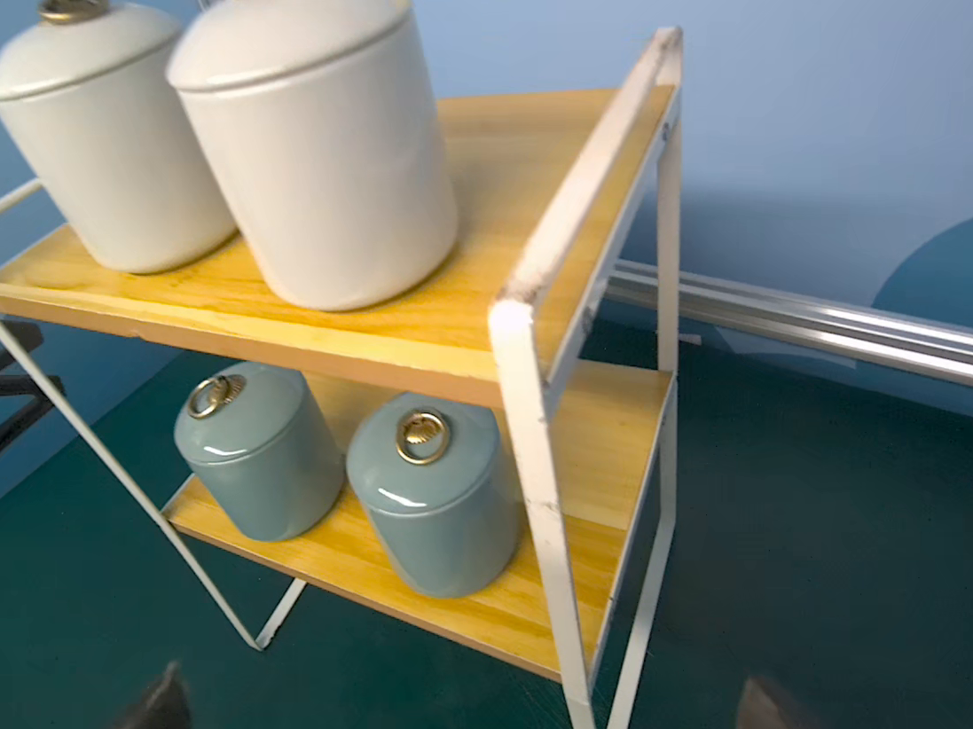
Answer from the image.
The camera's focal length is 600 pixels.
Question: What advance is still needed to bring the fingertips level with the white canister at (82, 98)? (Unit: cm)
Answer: Approx. 16.4 centimetres.

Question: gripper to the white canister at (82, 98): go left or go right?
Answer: For the white canister at (82, 98), it's left.

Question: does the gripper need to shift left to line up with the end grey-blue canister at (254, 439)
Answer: yep

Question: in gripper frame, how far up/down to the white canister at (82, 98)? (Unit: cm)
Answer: It's 7.7 centimetres up in the gripper's frame.

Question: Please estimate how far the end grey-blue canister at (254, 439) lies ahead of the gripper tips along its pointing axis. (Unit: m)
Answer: Approx. 0.209 metres.

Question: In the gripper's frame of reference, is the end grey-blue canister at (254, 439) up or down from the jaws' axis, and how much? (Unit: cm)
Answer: Shift 8.1 centimetres down.

